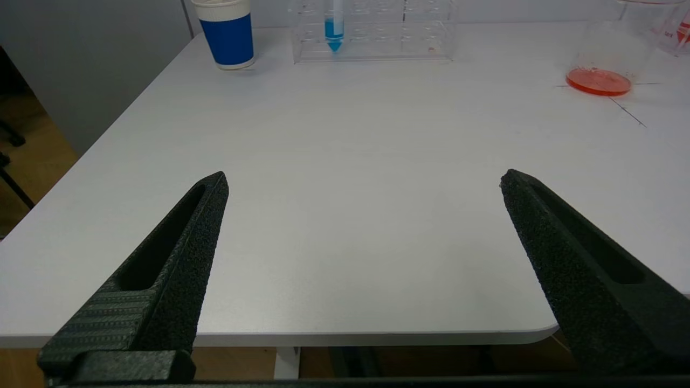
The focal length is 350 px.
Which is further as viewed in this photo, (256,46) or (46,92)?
(46,92)

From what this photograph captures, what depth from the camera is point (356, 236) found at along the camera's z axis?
0.270 m

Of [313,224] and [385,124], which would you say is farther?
[385,124]

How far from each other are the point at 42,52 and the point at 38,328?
817 mm

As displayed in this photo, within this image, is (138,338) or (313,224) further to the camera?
(313,224)

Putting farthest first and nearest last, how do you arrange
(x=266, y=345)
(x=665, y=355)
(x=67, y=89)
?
(x=67, y=89) > (x=266, y=345) > (x=665, y=355)

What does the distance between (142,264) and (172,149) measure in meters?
0.317

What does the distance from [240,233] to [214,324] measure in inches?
2.97

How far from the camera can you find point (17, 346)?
22.3 centimetres

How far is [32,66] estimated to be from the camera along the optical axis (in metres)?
0.791

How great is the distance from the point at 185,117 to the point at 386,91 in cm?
24.9

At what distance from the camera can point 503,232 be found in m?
0.269

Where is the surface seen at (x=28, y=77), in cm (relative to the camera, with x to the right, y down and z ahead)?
(-73.9, -26.9, 81.3)

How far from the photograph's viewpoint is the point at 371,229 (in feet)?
0.901

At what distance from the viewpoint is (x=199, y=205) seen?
10.0 centimetres

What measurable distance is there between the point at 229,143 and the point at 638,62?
1.562 feet

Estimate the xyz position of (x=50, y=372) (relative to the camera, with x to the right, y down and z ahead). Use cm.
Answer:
(-5.2, 3.2, 6.1)

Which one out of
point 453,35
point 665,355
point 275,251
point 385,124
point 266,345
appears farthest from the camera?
point 453,35

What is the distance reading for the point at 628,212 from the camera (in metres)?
0.279

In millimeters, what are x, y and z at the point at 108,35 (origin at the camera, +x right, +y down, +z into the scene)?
(-492, -329, 727)

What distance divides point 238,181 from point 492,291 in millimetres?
229

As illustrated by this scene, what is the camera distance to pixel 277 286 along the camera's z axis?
0.239 meters

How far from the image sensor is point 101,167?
13.52 inches
